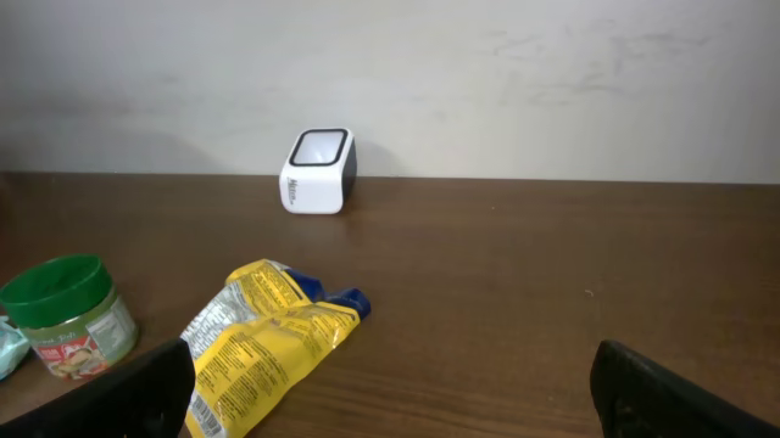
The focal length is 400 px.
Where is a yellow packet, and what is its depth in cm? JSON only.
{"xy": [273, 347], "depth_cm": 30.1}
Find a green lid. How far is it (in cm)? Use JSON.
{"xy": [68, 316], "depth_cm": 29.5}
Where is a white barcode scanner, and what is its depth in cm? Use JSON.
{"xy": [318, 170], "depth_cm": 53.4}
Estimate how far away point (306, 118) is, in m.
0.640
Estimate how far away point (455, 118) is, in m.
0.585
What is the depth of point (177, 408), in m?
0.089
